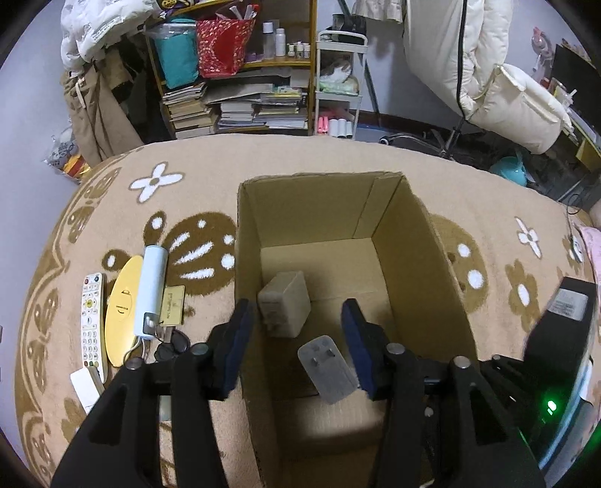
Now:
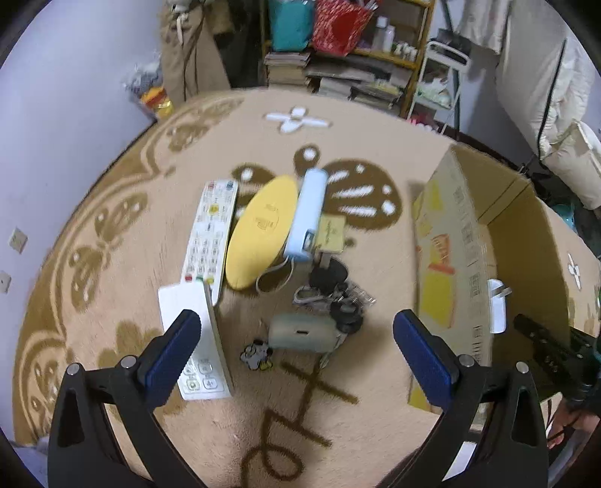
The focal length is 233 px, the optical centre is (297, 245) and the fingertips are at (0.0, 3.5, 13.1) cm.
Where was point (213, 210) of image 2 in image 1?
[89, 304]
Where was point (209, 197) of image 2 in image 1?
[85, 293]
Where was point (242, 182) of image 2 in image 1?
[108, 269]
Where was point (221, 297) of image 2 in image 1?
[108, 374]
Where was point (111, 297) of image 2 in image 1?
[55, 380]
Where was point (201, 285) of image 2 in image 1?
[88, 371]
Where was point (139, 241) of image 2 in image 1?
[58, 334]
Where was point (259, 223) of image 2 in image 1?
[119, 309]
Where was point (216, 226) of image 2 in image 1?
[92, 318]
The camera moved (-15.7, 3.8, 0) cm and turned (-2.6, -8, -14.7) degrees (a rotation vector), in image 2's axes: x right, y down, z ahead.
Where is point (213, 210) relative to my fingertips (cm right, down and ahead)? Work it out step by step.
Match in image 1: (89, 304)
Lens distortion: too large to triangulate
Estimated depth ≈ 24.1 cm
Right of the camera ≈ -9.1 cm
Down from the camera ≈ -3.8 cm
From the fingertips = (right, down, depth) − fingertips = (-9.1, -3.8, 24.1) − (0.0, 3.5, 13.1) = (-9.1, -7.3, 11.0) cm
Between the fingers? no
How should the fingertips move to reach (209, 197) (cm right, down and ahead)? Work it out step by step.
Match in image 1: (85, 293)
Lens distortion: too large to triangulate
Estimated depth ≈ 25.0 cm
Right of the camera ≈ -10.1 cm
Down from the camera ≈ -5.6 cm
From the fingertips = (right, down, depth) − fingertips = (-10.1, -5.6, 25.0) − (0.0, 3.5, 13.1) = (-10.1, -9.1, 11.9) cm
Between the fingers? no
